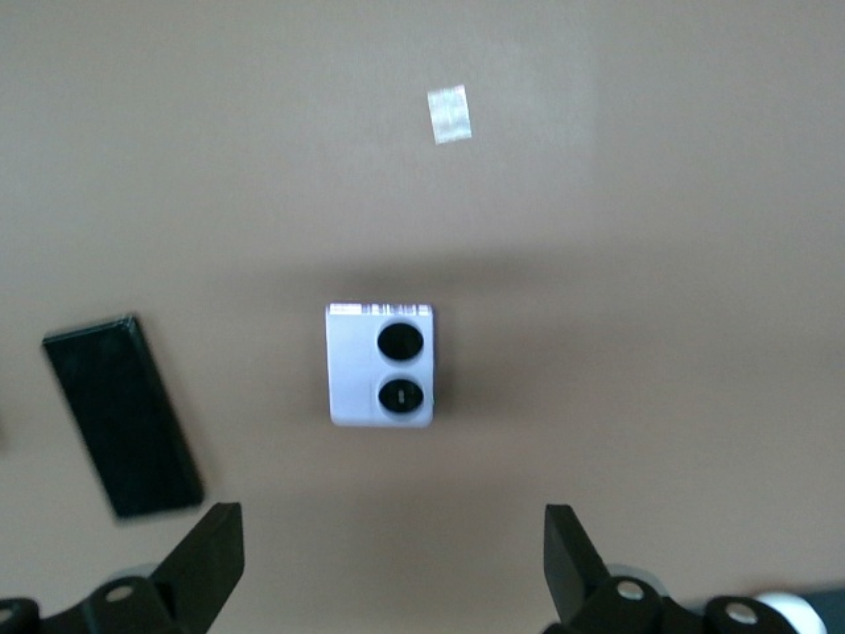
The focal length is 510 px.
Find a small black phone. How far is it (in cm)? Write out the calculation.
Position in the image: (103, 366)
Endpoints: (88, 326), (160, 510)
Apparent span = sqrt((160 - 88)**2 + (510 - 326)**2) = 198 px
True span ~ 15.2 cm
Depth = focal length * true span / apparent span = 510 * 15.2 / 198 = 39.2 cm
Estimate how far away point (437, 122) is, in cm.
32.7
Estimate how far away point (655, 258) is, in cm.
34.6
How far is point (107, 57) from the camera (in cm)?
32.2
